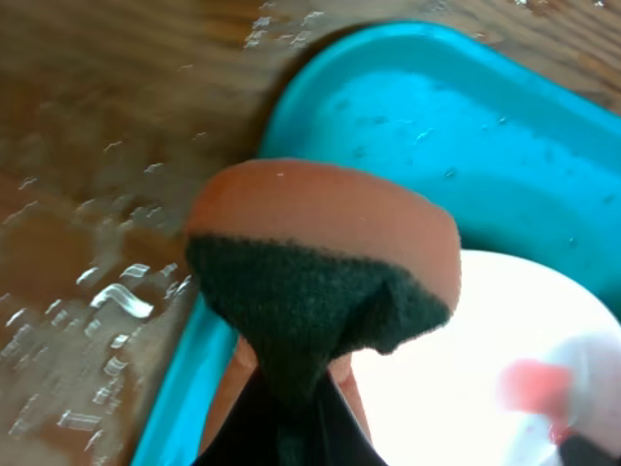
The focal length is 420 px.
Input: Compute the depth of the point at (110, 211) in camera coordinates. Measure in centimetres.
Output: 16.7 centimetres
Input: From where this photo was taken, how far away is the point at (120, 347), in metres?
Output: 0.190 metres
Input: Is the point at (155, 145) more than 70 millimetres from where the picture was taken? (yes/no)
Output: yes
